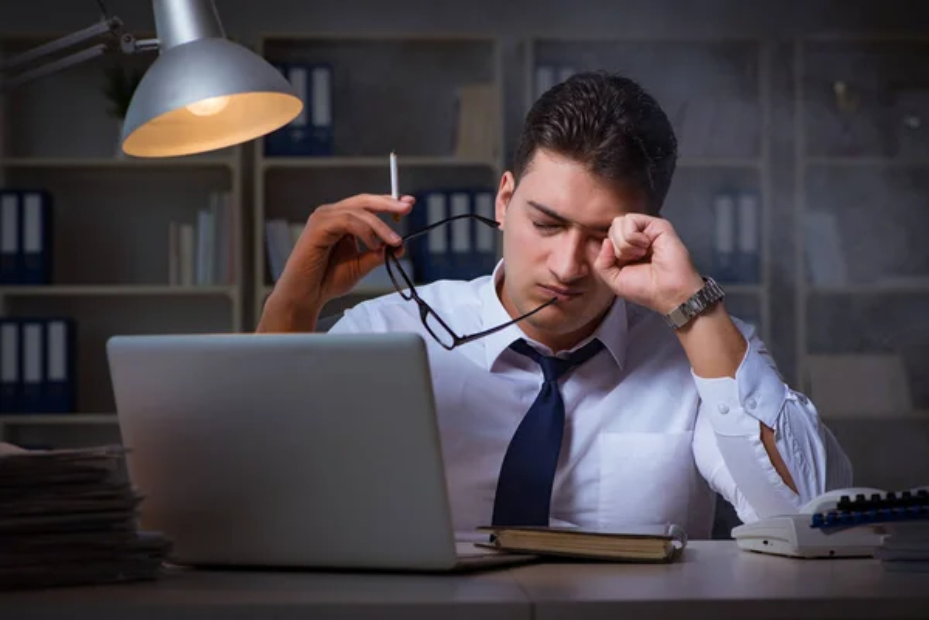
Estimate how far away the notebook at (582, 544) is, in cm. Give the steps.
Edge pixels: (477, 545), (685, 544)
True span across the view: about 30.6 cm
Span in the image = sqrt((685 - 477)^2 + (545 - 544)^2) = 208 px
Focal length: about 2010 px
Depth = focal length * true span / span in the image = 2010 * 30.6 / 208 = 295.7 cm
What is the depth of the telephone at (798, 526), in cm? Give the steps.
Edge pixels: (732, 537), (880, 534)
True span across the view: about 22.9 cm
Span in the image = sqrt((880 - 732)^2 + (537 - 534)^2) = 148 px
Depth = focal length * true span / span in the image = 2010 * 22.9 / 148 = 311.0 cm
